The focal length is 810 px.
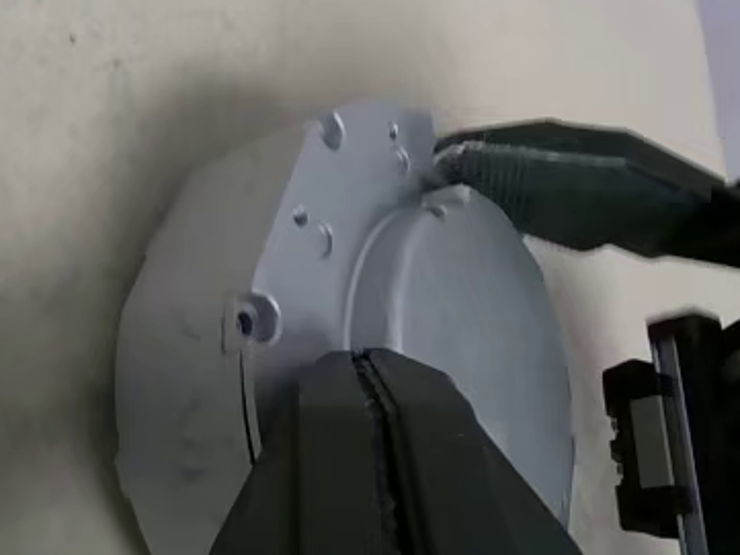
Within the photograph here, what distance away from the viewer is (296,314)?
102 mm

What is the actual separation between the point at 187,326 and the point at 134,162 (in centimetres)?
4.1

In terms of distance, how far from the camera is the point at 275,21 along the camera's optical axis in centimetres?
17.1

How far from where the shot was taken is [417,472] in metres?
0.069

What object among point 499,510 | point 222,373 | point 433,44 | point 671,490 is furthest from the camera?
point 433,44

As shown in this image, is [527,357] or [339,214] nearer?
[339,214]

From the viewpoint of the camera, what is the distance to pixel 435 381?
85mm

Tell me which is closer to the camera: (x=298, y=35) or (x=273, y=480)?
(x=273, y=480)

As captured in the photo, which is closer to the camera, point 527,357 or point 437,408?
point 437,408

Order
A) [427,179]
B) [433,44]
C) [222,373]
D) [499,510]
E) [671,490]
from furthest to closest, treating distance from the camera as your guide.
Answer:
1. [433,44]
2. [671,490]
3. [427,179]
4. [222,373]
5. [499,510]

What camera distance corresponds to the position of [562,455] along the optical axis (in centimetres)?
15.6

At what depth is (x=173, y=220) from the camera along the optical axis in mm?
118

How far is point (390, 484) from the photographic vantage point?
0.071 m

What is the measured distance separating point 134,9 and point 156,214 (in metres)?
0.036

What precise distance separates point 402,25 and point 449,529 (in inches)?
6.88

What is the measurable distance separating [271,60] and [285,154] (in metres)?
0.064

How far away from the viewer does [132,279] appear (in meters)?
0.125

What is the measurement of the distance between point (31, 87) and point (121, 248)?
1.08 inches

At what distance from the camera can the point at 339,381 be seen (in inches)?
3.42

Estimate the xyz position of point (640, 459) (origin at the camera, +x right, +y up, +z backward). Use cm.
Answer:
(5.7, -3.9, -18.0)

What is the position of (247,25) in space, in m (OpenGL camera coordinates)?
(-0.025, 0.051, -0.163)

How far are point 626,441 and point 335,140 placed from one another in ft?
0.342

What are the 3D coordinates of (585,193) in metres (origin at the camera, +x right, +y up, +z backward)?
(0.041, 0.016, -0.163)
